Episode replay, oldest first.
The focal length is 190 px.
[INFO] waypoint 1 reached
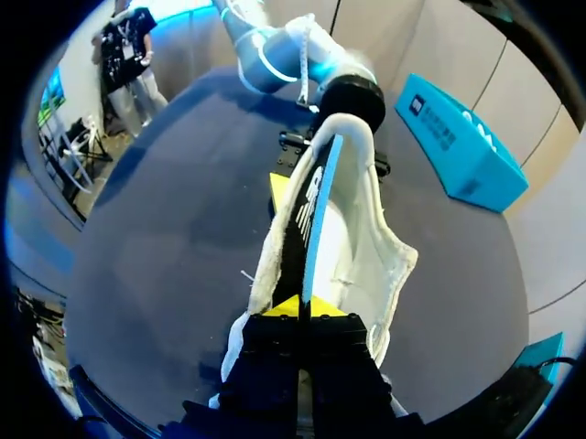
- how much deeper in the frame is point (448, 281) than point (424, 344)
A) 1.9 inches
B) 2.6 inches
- A)
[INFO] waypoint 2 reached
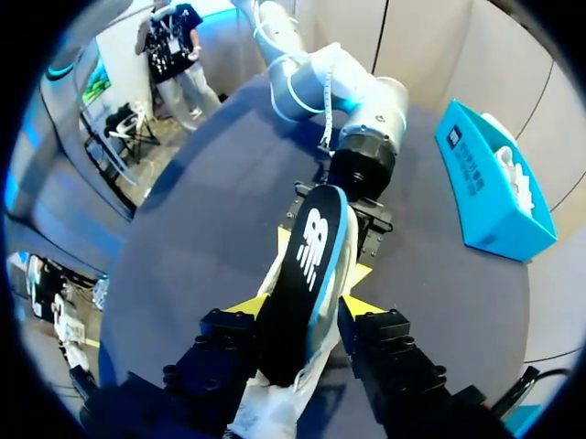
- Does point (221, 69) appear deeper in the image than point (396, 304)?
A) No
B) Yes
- B)
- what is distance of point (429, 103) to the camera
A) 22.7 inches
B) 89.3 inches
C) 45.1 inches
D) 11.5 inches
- C)
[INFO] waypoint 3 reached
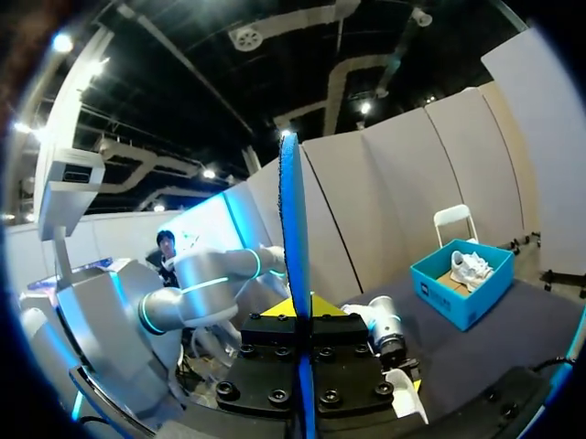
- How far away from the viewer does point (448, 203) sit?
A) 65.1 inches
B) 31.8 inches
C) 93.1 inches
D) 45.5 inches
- A)
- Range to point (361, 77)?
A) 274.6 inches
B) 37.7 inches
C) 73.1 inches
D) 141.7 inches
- D)
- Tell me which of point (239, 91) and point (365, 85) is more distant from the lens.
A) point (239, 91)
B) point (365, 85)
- B)
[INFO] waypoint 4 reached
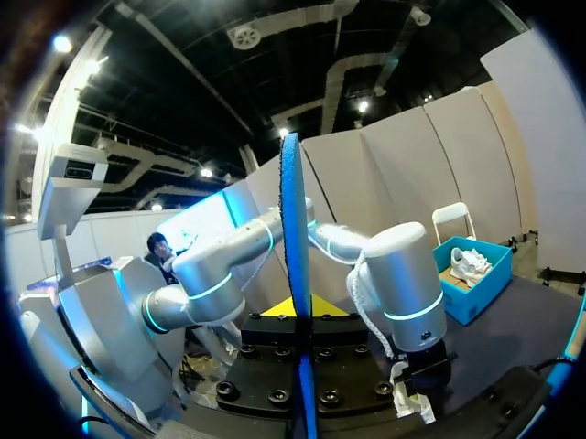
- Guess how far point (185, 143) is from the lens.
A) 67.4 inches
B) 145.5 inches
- B)
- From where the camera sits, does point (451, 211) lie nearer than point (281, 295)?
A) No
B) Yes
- B)
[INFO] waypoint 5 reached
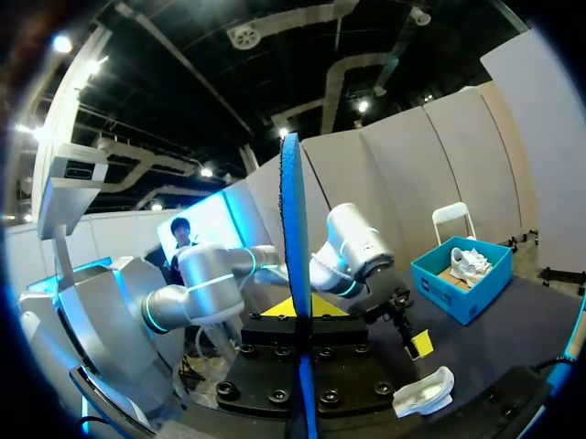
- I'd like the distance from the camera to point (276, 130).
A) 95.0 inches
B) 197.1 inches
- B)
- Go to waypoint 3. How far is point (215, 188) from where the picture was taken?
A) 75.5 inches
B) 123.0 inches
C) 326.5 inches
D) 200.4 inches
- D)
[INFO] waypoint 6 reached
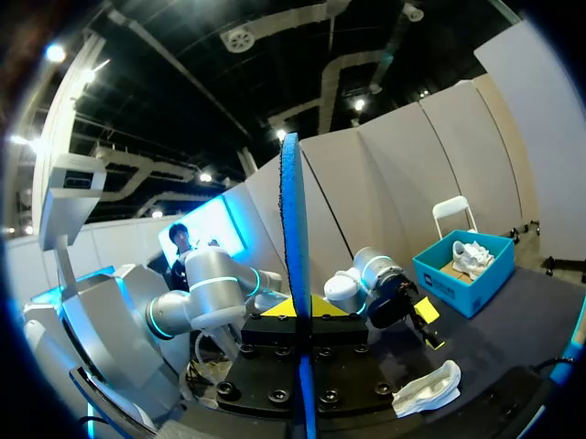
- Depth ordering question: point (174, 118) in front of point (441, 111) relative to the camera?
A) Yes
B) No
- B)
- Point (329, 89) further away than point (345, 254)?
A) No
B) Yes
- B)
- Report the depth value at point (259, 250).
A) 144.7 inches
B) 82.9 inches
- B)
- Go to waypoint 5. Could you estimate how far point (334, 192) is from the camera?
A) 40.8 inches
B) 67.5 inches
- B)
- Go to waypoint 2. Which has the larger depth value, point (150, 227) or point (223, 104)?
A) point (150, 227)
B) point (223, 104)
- B)
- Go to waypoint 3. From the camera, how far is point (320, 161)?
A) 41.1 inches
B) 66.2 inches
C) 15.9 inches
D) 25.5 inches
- B)
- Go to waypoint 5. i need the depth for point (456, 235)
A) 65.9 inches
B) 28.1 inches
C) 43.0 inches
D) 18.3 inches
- A)
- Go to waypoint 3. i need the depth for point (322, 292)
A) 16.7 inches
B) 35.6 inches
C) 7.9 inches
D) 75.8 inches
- D)
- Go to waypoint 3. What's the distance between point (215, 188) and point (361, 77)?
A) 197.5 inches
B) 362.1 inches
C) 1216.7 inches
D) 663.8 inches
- A)
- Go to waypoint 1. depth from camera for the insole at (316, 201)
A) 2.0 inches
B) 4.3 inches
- B)
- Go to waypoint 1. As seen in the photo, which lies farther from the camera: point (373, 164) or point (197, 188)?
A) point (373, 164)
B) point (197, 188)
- B)
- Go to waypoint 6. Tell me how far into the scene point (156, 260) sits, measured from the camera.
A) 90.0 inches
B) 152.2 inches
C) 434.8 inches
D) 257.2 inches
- A)
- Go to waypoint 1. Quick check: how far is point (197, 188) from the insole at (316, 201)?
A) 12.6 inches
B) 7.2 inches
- B)
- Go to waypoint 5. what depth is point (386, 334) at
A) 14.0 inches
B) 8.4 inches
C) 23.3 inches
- C)
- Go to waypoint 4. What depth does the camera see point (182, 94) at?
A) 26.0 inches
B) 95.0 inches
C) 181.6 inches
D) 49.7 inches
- B)
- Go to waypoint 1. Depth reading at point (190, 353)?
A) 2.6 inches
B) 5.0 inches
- B)
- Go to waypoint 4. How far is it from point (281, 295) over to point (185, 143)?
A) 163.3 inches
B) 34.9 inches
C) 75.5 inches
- A)
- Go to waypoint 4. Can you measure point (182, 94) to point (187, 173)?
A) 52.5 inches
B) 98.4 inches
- B)
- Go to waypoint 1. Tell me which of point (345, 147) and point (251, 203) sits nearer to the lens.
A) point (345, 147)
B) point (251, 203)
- A)
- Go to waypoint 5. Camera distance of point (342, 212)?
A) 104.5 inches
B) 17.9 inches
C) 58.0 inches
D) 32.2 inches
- B)
